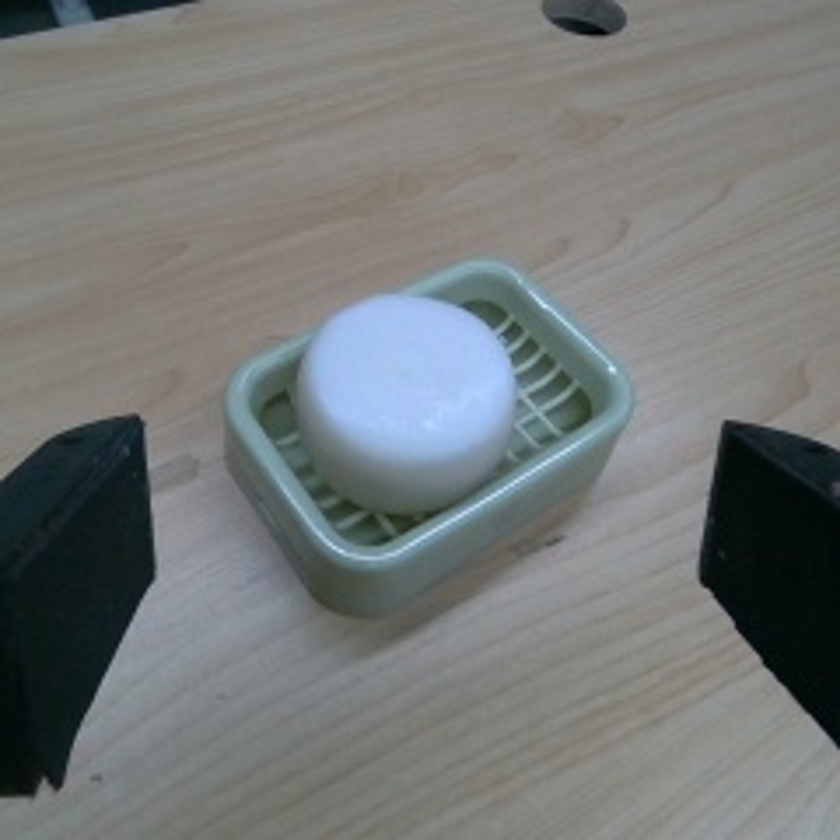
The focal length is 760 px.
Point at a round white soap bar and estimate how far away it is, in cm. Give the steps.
Position in the image: (404, 400)
Edge pixels: (295, 404), (516, 404)
Apparent size = 516 - 295 = 221 px
Actual size ~ 6.3 cm
Distance = focal length * actual size / apparent size = 760 * 6.3 / 221 = 21.7 cm
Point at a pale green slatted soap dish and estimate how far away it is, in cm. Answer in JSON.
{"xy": [582, 432], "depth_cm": 23.7}
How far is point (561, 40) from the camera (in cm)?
42.1
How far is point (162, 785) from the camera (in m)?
0.204
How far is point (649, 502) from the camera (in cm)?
26.2
